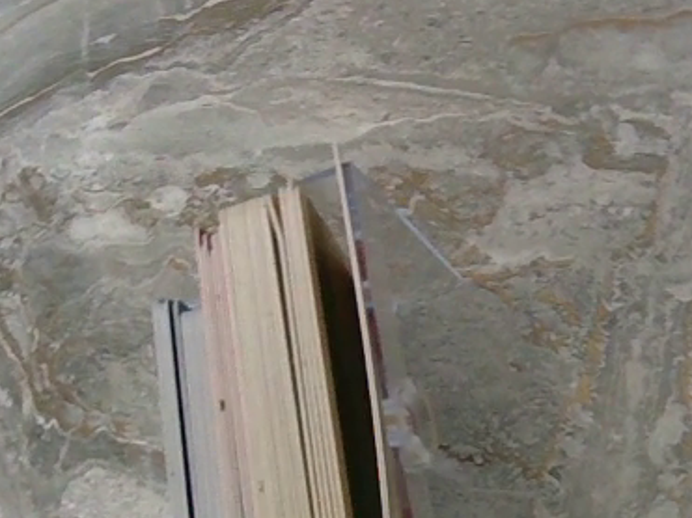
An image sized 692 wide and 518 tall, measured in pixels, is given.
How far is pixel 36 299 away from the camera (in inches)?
11.80

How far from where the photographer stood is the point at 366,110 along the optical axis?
263mm

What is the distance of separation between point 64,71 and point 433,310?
204mm

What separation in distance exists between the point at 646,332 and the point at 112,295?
19.4cm

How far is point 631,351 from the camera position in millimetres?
206

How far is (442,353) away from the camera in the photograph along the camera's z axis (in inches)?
8.97

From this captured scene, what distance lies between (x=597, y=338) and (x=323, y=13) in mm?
160

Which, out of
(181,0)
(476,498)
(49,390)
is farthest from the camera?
(181,0)

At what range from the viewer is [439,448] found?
219 millimetres

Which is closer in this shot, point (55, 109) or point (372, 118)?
point (372, 118)

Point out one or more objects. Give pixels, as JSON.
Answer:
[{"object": "reddish credit card", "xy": [388, 395]}]

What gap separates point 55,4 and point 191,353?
0.259m

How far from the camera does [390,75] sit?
26.3 centimetres

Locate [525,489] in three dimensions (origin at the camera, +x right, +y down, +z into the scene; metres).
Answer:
(0.052, 0.067, 0.207)

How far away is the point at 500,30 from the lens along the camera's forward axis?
0.824 ft

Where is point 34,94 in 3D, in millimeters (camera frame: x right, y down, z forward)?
(-137, -73, 333)

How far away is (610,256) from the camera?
0.216 m

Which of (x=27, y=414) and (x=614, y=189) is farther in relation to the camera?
(x=27, y=414)
